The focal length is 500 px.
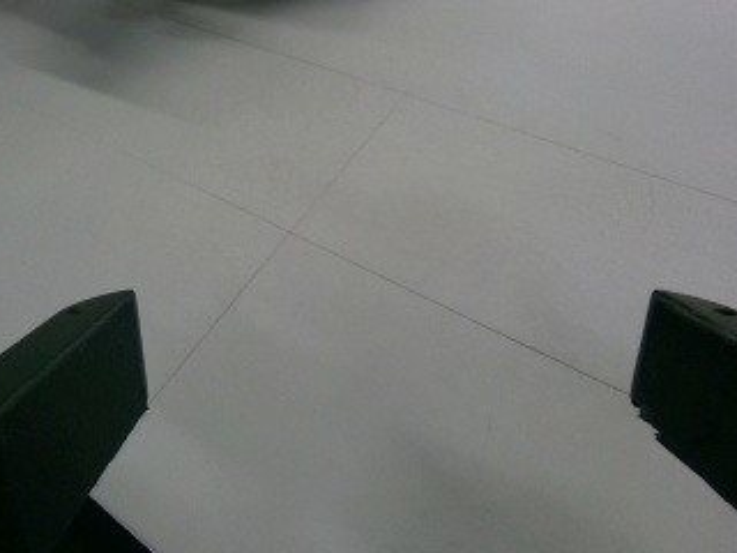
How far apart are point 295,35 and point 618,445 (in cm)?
23.8

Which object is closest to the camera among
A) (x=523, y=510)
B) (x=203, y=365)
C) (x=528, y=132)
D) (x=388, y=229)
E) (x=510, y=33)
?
(x=523, y=510)

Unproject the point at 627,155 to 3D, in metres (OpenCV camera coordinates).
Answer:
(0.105, -0.049, 0.209)

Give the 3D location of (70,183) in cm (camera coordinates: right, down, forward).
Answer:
(-13.2, -4.1, 21.3)

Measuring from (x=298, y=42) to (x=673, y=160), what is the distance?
7.23 inches

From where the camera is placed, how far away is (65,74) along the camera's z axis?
25.5 cm

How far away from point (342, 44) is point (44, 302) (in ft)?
0.607

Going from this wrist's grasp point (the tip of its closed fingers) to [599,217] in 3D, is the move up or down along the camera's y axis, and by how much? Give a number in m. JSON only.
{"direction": "up", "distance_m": 0.031}

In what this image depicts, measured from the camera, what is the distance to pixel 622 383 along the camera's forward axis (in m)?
0.158

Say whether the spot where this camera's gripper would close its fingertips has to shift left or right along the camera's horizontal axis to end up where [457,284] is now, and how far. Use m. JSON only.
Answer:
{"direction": "right", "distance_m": 0.029}

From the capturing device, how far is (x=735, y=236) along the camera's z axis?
0.186 metres

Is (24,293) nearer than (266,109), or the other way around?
(24,293)

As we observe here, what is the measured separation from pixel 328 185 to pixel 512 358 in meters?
0.099

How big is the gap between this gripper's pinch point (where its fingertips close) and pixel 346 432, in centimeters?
5.7

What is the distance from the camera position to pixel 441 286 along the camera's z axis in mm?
179

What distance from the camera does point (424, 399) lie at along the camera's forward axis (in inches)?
6.20

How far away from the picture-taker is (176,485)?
146 millimetres

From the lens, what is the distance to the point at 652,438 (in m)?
0.149

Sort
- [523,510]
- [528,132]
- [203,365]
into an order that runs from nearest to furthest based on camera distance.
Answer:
[523,510] → [203,365] → [528,132]

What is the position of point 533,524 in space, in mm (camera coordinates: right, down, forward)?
(45, 67, 138)

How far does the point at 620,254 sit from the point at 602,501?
0.086 meters

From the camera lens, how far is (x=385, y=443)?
0.494 ft

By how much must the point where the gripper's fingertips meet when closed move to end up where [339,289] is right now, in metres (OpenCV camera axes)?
(-0.013, -0.004, 0.067)

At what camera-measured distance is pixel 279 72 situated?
0.247 metres

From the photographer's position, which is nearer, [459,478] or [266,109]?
[459,478]

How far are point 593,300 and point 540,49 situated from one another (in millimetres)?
140

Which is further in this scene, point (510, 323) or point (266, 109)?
point (266, 109)
